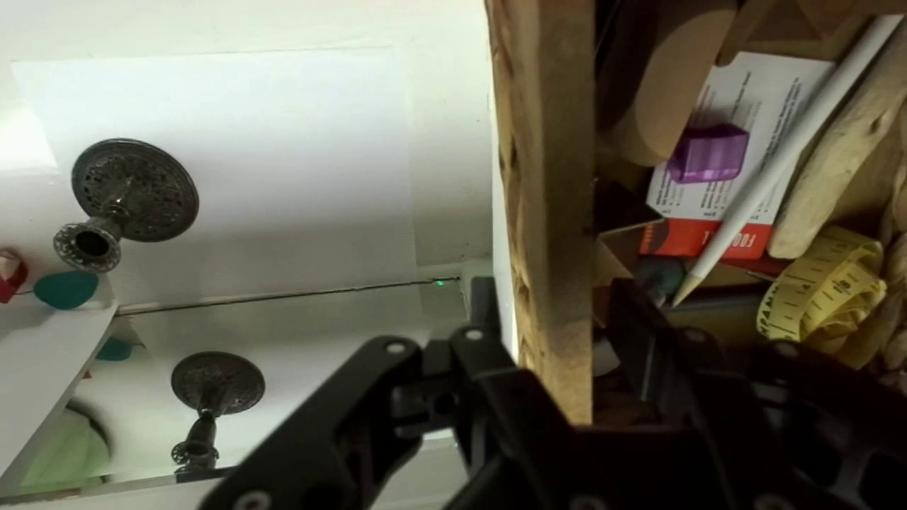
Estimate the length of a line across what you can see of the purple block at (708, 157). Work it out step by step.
Actual span ≈ 2.1 cm
Opposite edges: (706, 127), (711, 182)
Span in pixels = √((711 − 706)² + (182 − 127)²) = 55 px
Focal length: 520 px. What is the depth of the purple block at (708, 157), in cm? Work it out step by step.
Distance = focal length × actual span ÷ span in pixels = 520 × 2.1 ÷ 55 = 19.9 cm
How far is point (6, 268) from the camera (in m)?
0.43
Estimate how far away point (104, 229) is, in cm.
36.3
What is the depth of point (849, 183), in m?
0.23
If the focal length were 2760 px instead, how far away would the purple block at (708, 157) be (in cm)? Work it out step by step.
Distance = focal length × actual span ÷ span in pixels = 2760 × 2.1 ÷ 55 = 105.4 cm
